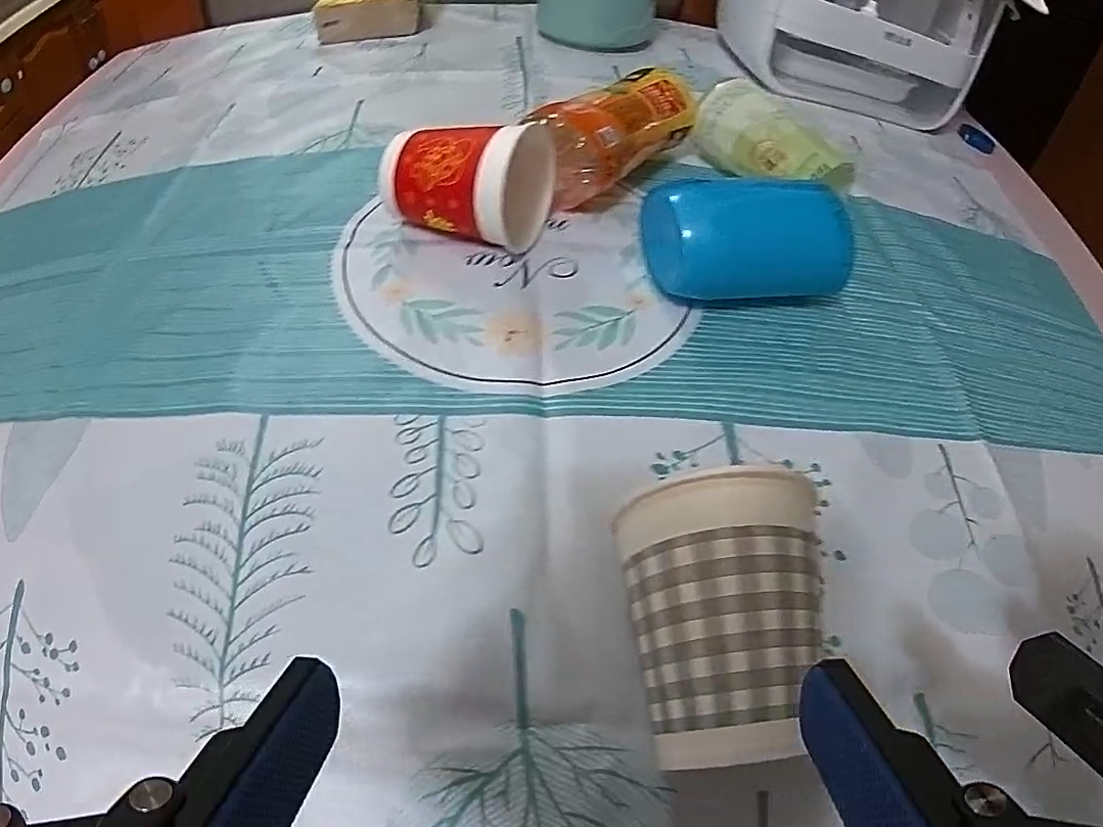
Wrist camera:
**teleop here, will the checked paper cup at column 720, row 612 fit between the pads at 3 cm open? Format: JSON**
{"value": false}

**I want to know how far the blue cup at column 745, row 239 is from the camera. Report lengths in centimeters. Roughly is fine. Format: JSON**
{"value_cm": 28}

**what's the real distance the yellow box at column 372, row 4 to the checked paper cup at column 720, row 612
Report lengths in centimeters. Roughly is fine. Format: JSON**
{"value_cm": 61}

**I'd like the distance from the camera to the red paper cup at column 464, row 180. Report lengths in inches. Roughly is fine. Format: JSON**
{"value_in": 11}

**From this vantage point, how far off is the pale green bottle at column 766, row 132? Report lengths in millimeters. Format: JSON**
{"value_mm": 332}

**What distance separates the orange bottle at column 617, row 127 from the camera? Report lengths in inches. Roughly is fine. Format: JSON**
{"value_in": 12}

